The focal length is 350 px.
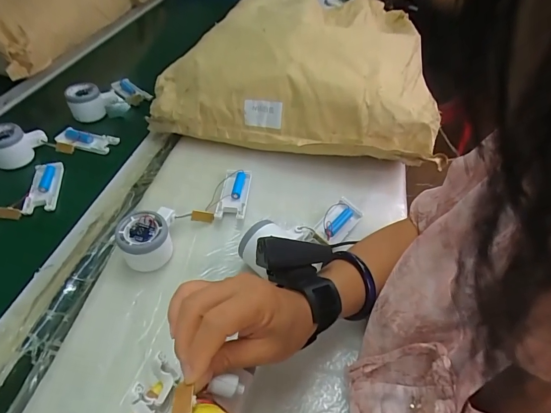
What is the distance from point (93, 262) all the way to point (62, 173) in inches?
7.72

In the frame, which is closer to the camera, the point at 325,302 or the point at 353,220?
the point at 325,302

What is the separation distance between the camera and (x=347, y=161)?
1.864ft

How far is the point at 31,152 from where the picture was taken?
22.68 inches

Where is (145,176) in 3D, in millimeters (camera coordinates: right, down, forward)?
(-202, -46, 548)

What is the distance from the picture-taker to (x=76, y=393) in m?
0.340

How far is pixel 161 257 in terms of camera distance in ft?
1.432

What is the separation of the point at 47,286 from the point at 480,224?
0.455 m

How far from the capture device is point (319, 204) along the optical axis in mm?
521

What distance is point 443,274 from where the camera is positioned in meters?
0.275

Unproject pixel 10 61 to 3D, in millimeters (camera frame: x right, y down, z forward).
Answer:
(-515, -281, 686)

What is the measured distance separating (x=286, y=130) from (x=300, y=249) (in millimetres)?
268

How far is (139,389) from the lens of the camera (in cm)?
21.1

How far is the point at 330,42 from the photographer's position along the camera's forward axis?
2.060 feet

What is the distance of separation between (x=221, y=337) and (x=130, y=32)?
118.0 centimetres

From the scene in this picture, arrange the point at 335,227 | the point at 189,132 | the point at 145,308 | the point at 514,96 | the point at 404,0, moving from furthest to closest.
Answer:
the point at 404,0, the point at 514,96, the point at 189,132, the point at 335,227, the point at 145,308

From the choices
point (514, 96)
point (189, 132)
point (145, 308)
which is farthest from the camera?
point (514, 96)

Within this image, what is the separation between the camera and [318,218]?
0.510 meters

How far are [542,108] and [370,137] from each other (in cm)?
61.4

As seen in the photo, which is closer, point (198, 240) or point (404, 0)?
point (198, 240)

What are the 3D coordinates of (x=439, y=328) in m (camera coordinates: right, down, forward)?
(0.123, 0.092, 0.266)

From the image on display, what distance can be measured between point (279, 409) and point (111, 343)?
0.630ft

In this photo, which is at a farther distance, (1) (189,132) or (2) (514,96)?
(2) (514,96)
